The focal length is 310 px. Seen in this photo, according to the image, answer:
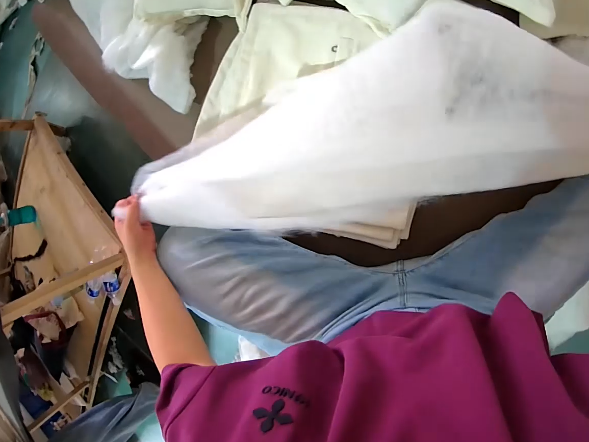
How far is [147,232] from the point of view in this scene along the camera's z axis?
50.7cm

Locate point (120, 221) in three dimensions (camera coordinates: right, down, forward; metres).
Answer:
(-0.312, 0.005, 0.497)

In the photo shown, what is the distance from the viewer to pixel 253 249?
542mm

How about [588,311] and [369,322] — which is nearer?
[369,322]

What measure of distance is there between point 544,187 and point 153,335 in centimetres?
70.8

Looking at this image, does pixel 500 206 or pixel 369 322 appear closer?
pixel 369 322

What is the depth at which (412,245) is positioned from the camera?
535mm

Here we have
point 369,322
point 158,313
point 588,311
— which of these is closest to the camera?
point 369,322

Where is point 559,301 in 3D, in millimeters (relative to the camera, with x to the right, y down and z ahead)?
(431, 145, 367)

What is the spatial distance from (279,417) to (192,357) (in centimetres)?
22.6

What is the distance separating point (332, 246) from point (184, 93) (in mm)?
411

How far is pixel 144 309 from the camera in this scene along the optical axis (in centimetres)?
45.2

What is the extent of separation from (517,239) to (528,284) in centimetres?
7.9

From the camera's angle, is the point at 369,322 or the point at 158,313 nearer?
the point at 369,322

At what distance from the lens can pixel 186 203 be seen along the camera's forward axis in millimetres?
460

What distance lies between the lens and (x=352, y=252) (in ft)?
1.84

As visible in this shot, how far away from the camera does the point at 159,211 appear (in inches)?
19.29

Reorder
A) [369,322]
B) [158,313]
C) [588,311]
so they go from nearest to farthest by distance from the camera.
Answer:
[369,322] < [158,313] < [588,311]

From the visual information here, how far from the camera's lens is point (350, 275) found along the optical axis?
20.10 inches

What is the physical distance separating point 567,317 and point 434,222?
32.57 inches

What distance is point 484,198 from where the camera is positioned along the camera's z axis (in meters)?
0.47

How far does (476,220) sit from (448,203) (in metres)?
0.07

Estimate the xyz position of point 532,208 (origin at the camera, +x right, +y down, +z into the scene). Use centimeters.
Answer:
(40.7, -1.7, 42.7)
